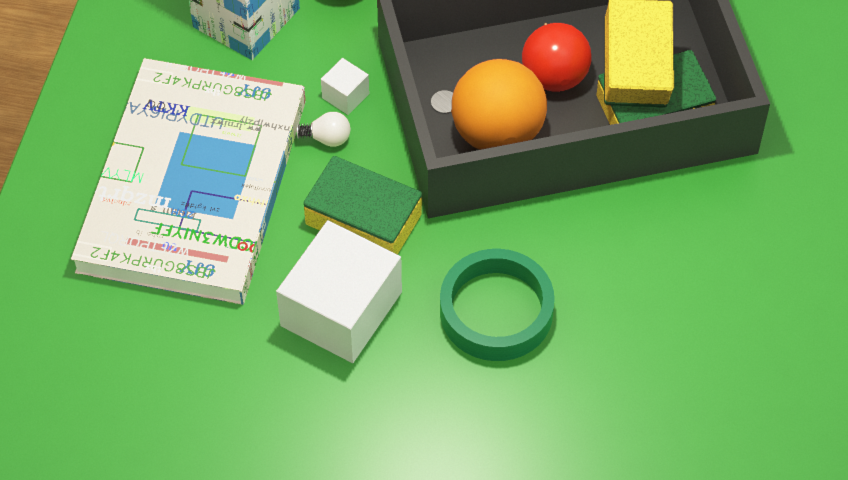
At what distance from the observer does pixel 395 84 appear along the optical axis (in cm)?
178.3

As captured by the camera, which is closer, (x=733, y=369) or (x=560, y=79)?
(x=733, y=369)

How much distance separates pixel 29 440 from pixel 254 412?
0.183 m

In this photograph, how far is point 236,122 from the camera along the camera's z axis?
176.8 centimetres

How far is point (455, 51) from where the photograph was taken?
1835mm

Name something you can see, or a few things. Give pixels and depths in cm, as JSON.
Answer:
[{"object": "sponge", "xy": [363, 204], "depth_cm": 170.8}, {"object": "book", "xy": [190, 181], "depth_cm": 173.5}]

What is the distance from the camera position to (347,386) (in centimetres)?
165.4

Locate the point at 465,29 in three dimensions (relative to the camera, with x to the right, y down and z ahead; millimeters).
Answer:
(38, -193, 1846)

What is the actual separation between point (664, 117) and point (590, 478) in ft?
1.046

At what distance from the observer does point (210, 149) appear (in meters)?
1.753

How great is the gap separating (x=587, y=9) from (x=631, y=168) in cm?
19.0

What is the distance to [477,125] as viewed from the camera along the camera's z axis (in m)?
1.720

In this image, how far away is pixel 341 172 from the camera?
172.6 cm

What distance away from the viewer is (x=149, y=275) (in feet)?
5.552

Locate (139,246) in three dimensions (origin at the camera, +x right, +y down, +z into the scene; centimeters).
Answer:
(-24.1, 0.5, 170.0)

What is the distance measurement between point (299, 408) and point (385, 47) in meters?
0.355
